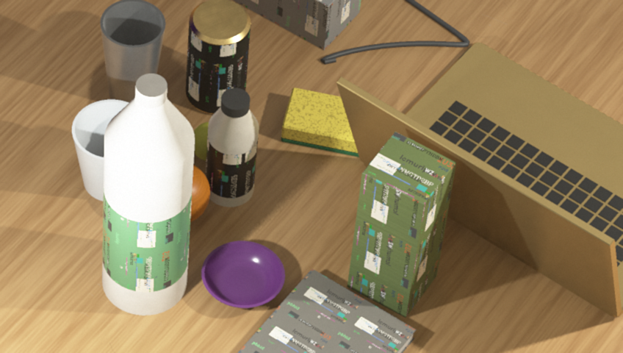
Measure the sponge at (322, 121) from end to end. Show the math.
Actual size ≈ 7.1 cm
Opposite edges: (285, 114), (349, 126)
Apparent size = √((349 - 285)² + (126 - 114)²) = 65 px
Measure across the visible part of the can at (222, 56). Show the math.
Actual size ≈ 6.5 cm
Opposite edges: (188, 55), (248, 58)
Apparent size = √((248 - 188)² + (58 - 55)²) = 60 px
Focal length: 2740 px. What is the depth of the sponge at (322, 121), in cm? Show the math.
Depth = focal length × actual size / apparent size = 2740 × 7.1 / 65 = 299.3 cm
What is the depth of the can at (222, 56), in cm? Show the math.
Depth = focal length × actual size / apparent size = 2740 × 6.5 / 60 = 296.8 cm
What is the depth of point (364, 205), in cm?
275.6
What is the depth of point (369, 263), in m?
2.82
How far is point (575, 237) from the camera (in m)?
2.72
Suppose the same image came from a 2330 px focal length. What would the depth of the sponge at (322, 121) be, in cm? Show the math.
Depth = focal length × actual size / apparent size = 2330 × 7.1 / 65 = 254.5 cm
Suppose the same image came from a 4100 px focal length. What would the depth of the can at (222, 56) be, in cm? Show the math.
Depth = focal length × actual size / apparent size = 4100 × 6.5 / 60 = 444.2 cm
